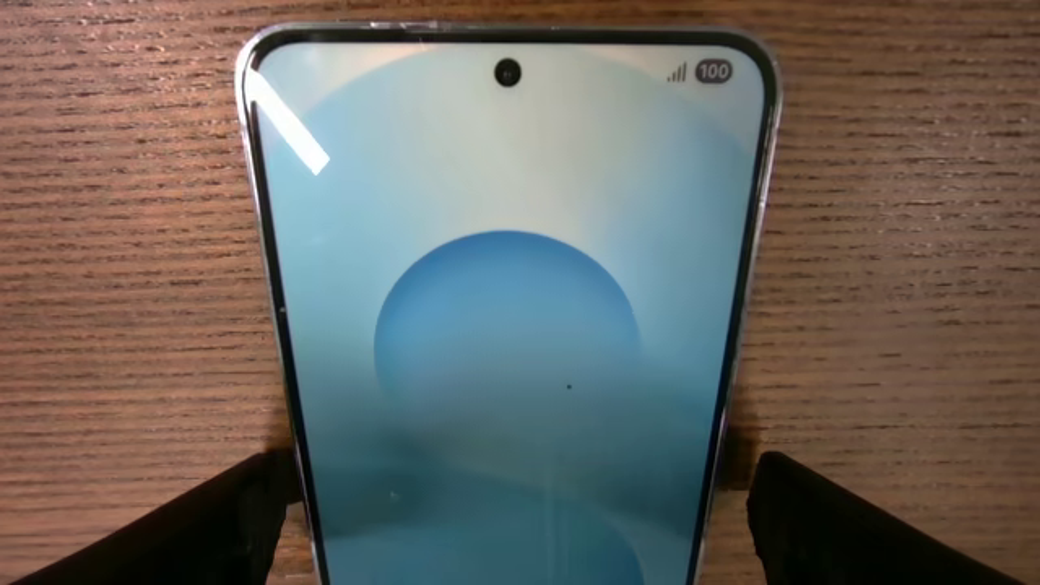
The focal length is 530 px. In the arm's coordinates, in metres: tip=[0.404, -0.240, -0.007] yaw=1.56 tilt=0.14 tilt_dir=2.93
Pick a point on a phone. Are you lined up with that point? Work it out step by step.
Phone: at (511, 173)
Spot straight below the gripper: (515, 480)
Offset right in the picture ~ -0.002 m
Offset up in the picture ~ 0.055 m
Picture right, in the arm's axes = (cos(yaw), sin(yaw)) = (cos(1.56), sin(1.56)) = (0.011, 1.000)
Picture up, in the arm's axes = (-sin(yaw), cos(yaw)) = (-1.000, 0.011)
Move = offset right * picture right + offset up * picture up = -0.002 * (0.011, 1.000) + 0.055 * (-1.000, 0.011) = (-0.055, -0.001) m
Goal = tip + move = (0.404, -0.240) + (-0.055, -0.001) = (0.349, -0.241) m
Distance to move = sqrt((-0.055)**2 + (-0.001)**2) = 0.055 m
Lined up (within 0.02 m)? 0.055 >= 0.02, so no
